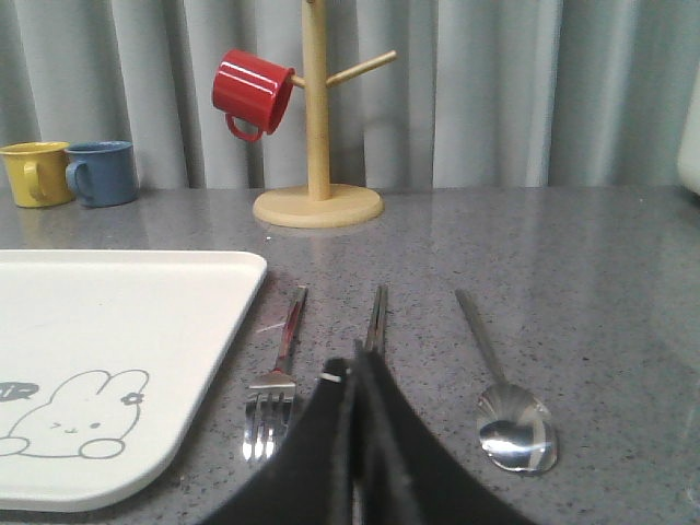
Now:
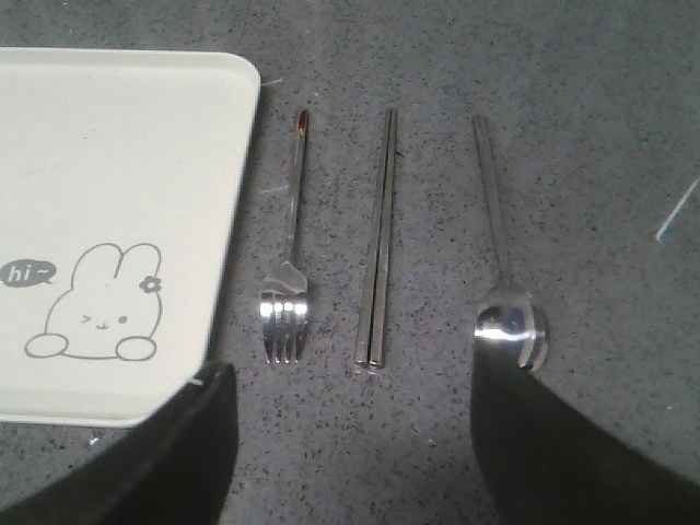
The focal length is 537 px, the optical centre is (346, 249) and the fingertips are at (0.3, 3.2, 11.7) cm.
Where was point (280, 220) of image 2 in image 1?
[274, 354]
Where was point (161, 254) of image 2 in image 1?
[149, 377]
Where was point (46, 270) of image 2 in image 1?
[28, 389]
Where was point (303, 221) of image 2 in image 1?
[296, 354]
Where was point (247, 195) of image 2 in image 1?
[244, 338]
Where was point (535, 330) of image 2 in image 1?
[544, 433]
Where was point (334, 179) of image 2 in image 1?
[328, 328]
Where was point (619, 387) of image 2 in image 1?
[649, 481]
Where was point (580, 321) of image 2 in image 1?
[589, 426]
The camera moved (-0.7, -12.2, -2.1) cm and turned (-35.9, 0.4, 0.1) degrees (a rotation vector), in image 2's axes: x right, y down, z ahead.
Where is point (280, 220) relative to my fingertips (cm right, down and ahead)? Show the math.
Match in image 1: (274, 354)
Lens distortion: small
With the camera's turn undone = (274, 354) rotated by (35.9, -0.4, -0.1) degrees = (264, 1)
Disparity in y = 1 - 220 = -219 px
Pixels from centre = 1 - 249 = -248 px
Depth = (focal length * move down - pixels from centre * move ahead) / disparity = (537 * (-12.2) - (-248) * (-2.1)) / (-219) = (-6551.4 - 520.8) / (-219) = -7072.2 / (-219) = 32.3 cm
Right of the camera = (x - centre x) * depth / focal length = (280 - 346) * 32.3 / 537 = -4.0 cm
Down from the camera = (y - centre y) * depth / focal length = (220 - 249) * 32.3 / 537 = -1.7 cm
Offset = (right, down, depth) - fingertips = (-4.0, -1.7, 32.3) - (0.3, 3.2, 11.7) = (-4.3, -4.9, 20.6) cm
Between the fingers? no
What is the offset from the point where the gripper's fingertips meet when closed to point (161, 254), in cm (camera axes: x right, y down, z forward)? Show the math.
Match in image 1: (149, 377)
Lens distortion: small
With the camera's turn undone = (149, 377) rotated by (35.9, -0.4, -0.1) degrees = (134, 27)
Disparity in y = 27 - 254 = -227 px
Pixels from centre = 27 - 249 = -222 px
Depth = (focal length * move down - pixels from centre * move ahead) / disparity = (537 * (-12.2) - (-222) * (-2.1)) / (-227) = (-6551.4 - 466.2) / (-227) = -7017.6 / (-227) = 30.9 cm
Right of the camera = (x - centre x) * depth / focal length = (161 - 346) * 30.9 / 537 = -10.6 cm
Down from the camera = (y - centre y) * depth / focal length = (254 - 249) * 30.9 / 537 = 0.3 cm
Offset = (right, down, depth) - fingertips = (-10.6, 0.3, 30.9) - (0.3, 3.2, 11.7) = (-10.9, -2.9, 19.2) cm
Between the fingers? no
